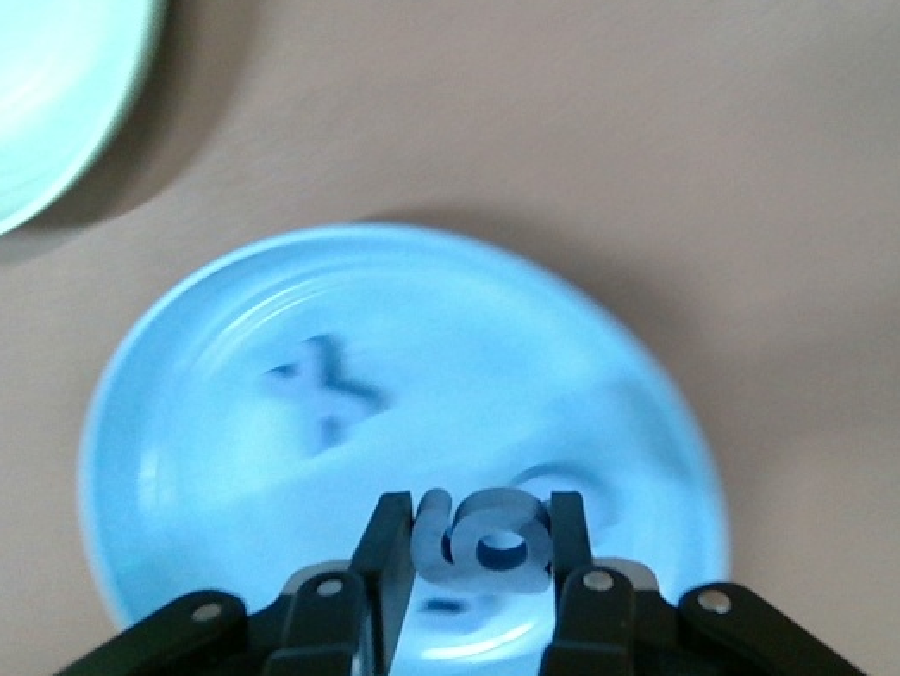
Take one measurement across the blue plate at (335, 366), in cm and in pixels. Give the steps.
True size ≈ 19.2 cm
Edge pixels: (86, 431), (684, 403)
Apparent size = √((684 − 86)² + (431 − 403)²) = 599 px
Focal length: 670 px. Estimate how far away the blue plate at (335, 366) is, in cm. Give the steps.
Distance from the camera = focal length × true size / apparent size = 670 × 19.2 / 599 = 21.5 cm
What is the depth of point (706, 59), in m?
0.18
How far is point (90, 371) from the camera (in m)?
0.23
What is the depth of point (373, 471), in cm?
21.9
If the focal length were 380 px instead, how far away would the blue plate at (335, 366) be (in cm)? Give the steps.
Distance from the camera = focal length × true size / apparent size = 380 × 19.2 / 599 = 12.2 cm
